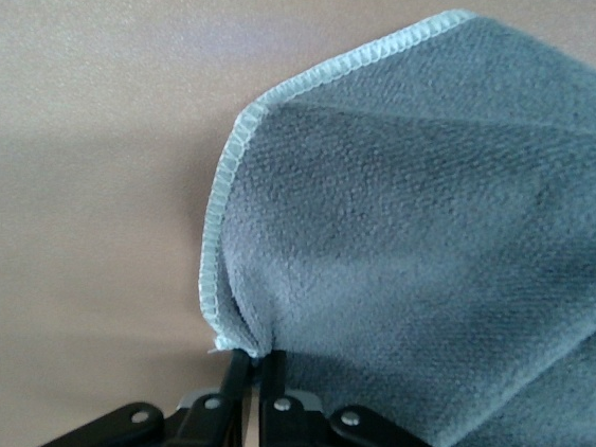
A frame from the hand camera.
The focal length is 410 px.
How far off is the towel at (422, 244) from whoever took this picture in mm?
Roughly 137 mm.
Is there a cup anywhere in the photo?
No, there is no cup in view.
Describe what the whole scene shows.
A blue-grey cloth with a pale stitched edge lies over a plain tan surface. The black jaws of a gripper, with silver screws, reach up from the bottom edge and meet the cloth at its lower corner.
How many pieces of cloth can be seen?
Just one.
Find the distance between the surface at (594, 173) and the towel at (422, 244). Use mm.
Roughly 59 mm.
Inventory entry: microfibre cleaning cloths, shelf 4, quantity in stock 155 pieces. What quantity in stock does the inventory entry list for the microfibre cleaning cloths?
The entry lists 155 pieces in stock.
